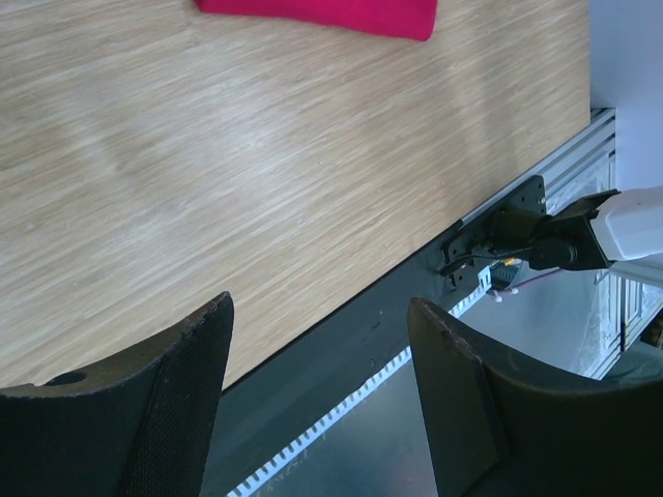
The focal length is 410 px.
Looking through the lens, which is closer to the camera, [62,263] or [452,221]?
[62,263]

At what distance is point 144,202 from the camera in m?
0.303

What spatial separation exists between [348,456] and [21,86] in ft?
1.572

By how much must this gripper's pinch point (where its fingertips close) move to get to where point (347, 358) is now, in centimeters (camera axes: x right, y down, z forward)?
(2.0, 10.2, 30.4)

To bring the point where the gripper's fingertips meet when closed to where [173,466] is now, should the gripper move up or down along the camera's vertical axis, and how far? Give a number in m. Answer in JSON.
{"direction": "down", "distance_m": 0.029}

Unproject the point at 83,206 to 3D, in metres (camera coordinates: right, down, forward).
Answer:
(-0.174, -0.031, 0.281)

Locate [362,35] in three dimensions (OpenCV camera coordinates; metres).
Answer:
(0.027, -0.195, 0.367)

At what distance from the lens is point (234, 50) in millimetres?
310

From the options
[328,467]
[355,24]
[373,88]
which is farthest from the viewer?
[328,467]

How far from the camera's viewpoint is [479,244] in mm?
512

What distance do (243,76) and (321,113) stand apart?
0.077 metres

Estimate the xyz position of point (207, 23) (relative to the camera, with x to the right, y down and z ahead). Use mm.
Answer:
(-91, -167, 295)

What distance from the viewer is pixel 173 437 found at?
0.288 feet

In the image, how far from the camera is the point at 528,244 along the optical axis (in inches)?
18.61

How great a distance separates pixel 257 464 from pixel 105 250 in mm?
268

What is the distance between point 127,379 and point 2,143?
0.261 m

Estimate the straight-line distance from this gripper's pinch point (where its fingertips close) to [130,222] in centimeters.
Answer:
21.5

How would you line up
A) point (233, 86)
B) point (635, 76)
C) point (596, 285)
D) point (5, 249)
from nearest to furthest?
point (5, 249)
point (233, 86)
point (635, 76)
point (596, 285)

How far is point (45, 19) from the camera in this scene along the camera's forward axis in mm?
246

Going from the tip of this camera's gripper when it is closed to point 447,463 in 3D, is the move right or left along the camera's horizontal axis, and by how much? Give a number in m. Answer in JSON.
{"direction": "right", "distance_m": 0.032}

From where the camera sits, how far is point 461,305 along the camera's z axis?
544mm

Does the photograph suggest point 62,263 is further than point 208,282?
No

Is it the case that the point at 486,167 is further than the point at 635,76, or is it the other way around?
the point at 635,76

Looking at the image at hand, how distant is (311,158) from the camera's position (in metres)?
0.371

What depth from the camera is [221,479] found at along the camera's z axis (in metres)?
0.398

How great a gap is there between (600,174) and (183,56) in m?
0.662
